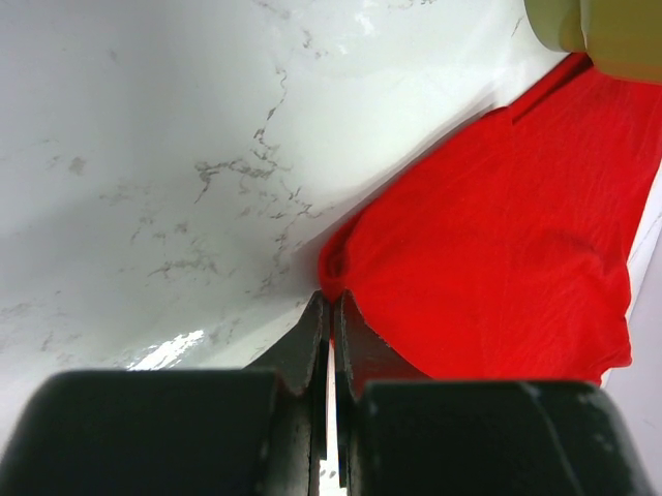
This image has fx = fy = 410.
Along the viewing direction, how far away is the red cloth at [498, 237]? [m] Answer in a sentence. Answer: The estimated depth of the red cloth at [498, 237] from the camera is 0.229 m.
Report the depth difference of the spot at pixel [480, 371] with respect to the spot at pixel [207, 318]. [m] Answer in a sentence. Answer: How much farther the spot at pixel [480, 371] is than the spot at pixel [207, 318] from the camera: 0.145 m.
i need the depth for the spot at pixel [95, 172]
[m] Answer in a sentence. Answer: The spot at pixel [95, 172] lies at roughly 0.093 m from the camera.
